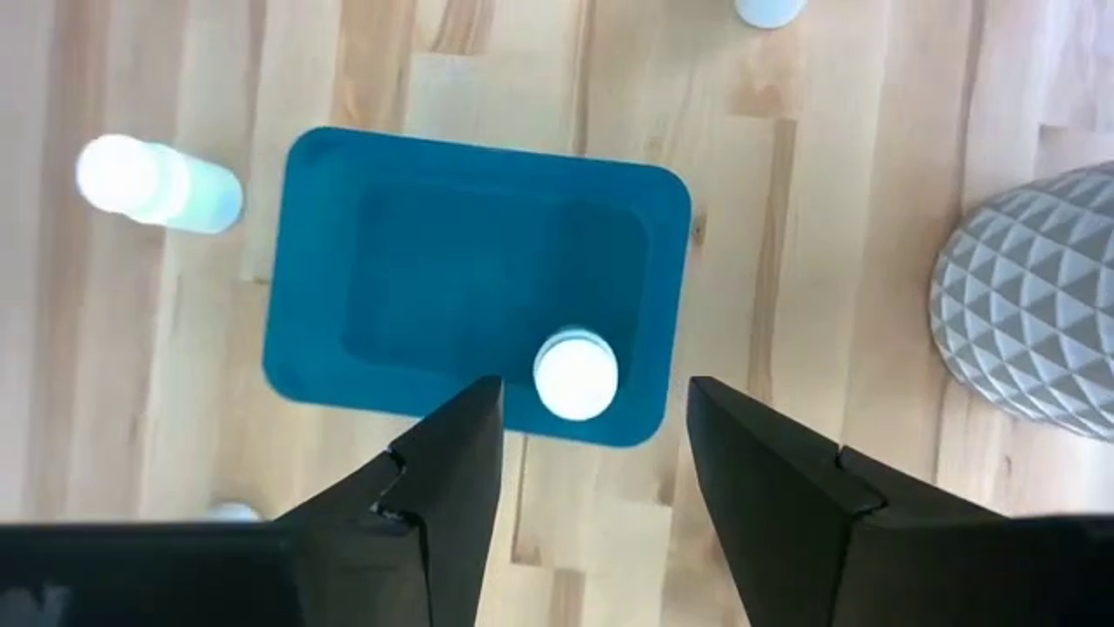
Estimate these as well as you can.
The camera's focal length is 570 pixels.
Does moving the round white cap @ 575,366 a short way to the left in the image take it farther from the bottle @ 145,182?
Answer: no
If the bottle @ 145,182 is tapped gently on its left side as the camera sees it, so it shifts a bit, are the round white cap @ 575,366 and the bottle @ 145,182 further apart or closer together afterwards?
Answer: closer together
